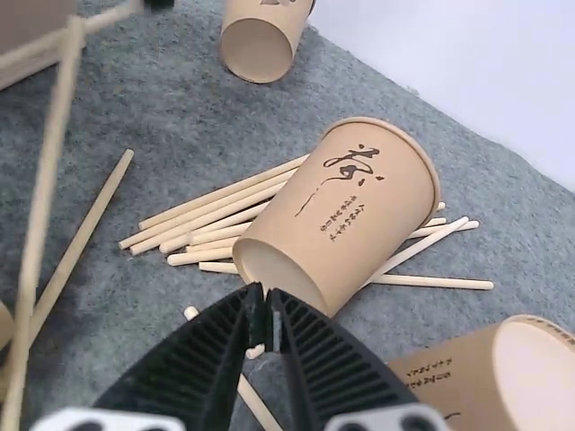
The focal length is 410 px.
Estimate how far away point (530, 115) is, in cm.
37.3
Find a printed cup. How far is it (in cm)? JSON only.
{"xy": [346, 211], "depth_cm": 16.9}
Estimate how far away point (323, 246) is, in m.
0.16
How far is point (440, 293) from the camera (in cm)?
24.0
